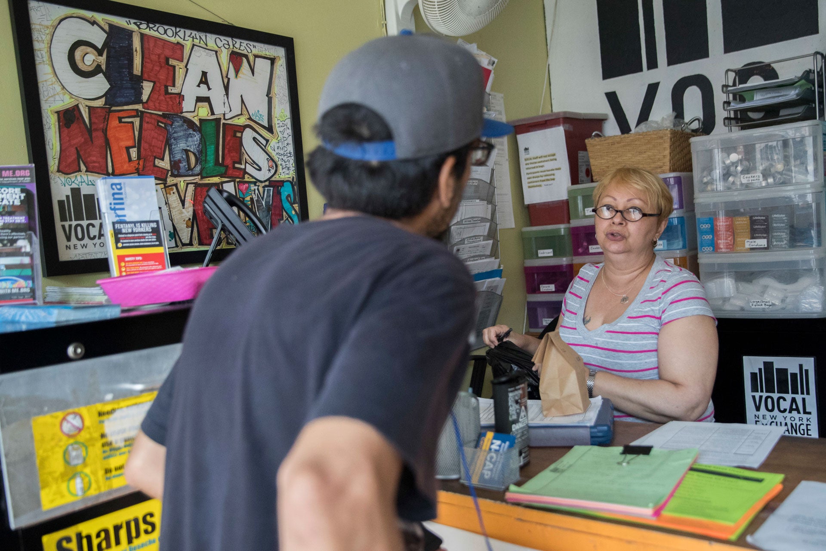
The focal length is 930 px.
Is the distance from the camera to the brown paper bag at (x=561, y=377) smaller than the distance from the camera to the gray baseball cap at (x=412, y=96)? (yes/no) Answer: No
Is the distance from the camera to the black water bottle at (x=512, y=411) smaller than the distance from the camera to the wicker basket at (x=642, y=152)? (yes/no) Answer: Yes
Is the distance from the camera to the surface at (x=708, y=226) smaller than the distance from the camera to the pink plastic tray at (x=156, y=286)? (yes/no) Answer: No
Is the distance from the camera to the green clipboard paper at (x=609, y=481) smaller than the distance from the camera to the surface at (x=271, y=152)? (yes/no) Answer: Yes
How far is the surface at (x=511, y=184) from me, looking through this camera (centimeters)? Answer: 335.2 cm
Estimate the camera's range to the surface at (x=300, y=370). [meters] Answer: 1.024 m
